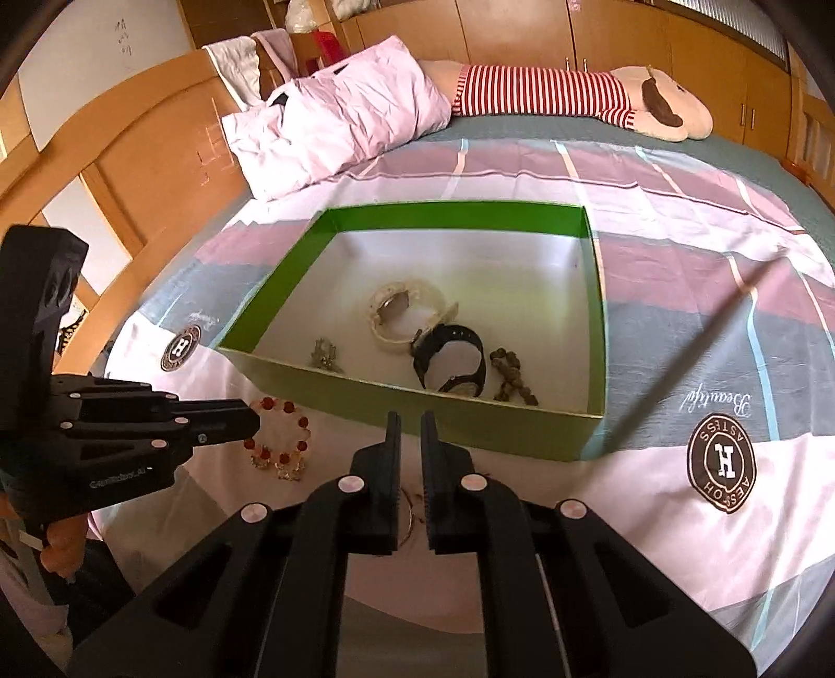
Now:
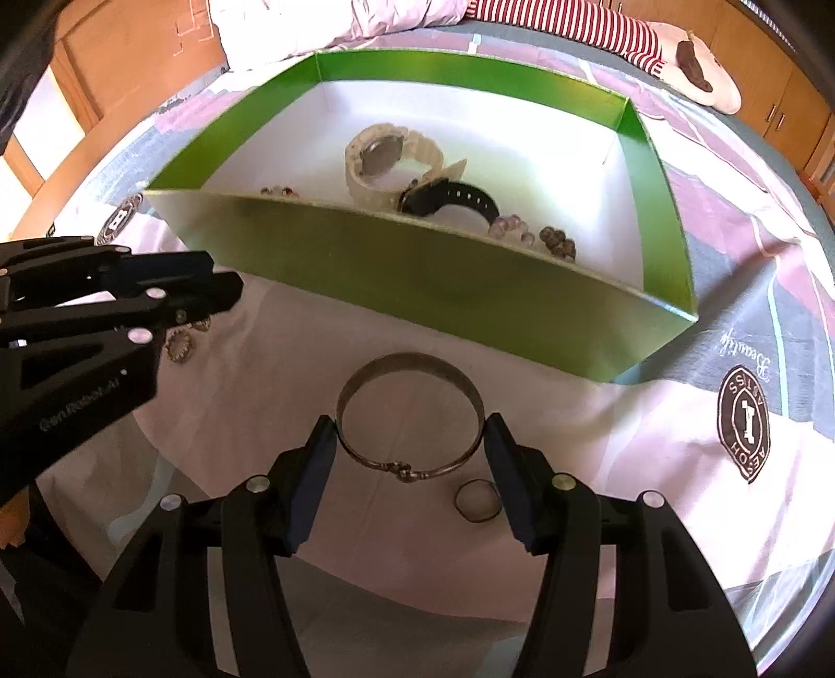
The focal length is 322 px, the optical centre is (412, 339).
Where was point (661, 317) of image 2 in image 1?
[576, 423]
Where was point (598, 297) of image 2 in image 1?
[528, 419]
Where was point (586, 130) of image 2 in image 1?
[555, 243]
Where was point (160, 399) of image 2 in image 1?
[246, 497]
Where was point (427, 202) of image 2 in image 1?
[432, 343]
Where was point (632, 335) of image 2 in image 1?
[565, 434]
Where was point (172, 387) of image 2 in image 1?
[255, 488]
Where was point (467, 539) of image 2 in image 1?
[471, 579]
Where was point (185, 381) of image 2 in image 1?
[266, 484]
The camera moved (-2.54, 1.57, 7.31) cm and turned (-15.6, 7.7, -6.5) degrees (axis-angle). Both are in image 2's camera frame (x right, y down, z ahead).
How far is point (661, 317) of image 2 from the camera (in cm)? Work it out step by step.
Match in image 1: (576, 423)
Lens distortion: too large to triangulate
Depth: about 8.4 cm
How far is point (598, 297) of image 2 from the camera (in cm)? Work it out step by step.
Match in image 1: (528, 419)
Lens distortion: too large to triangulate
Depth: about 9.1 cm
